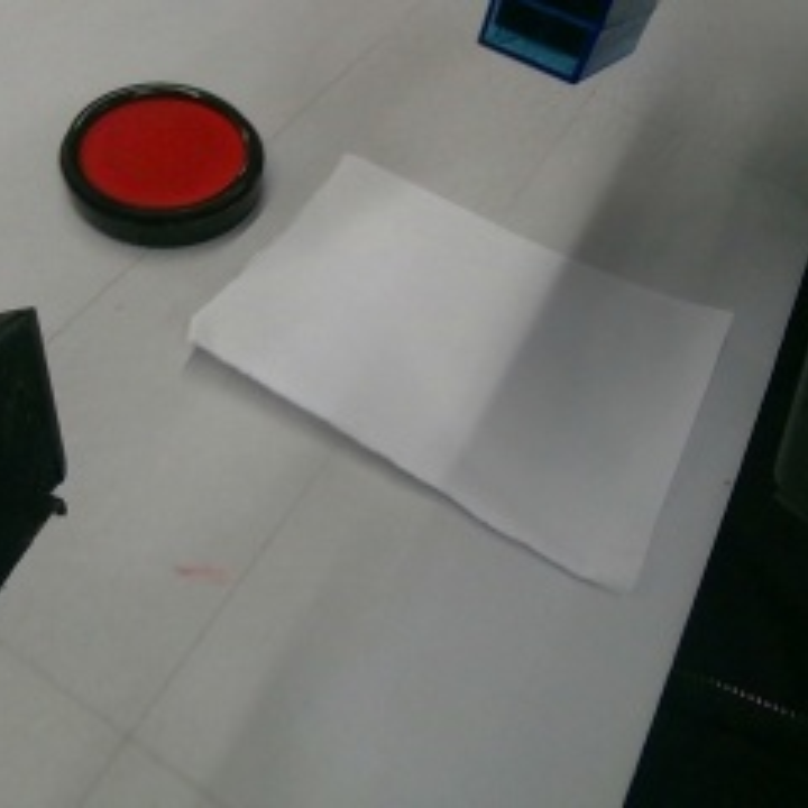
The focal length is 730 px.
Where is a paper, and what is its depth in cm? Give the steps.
Pixel: (506, 368)
Endpoints: (242, 273), (677, 455)
Apparent size = √((677 − 242)² + (455 − 273)²) = 472 px
Physical size ≈ 15.0 cm
Depth = focal length × physical size ÷ apparent size = 730 × 15.0 ÷ 472 = 23.2 cm
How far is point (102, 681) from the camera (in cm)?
17.5
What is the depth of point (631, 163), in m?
0.298
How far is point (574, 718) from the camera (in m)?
0.183
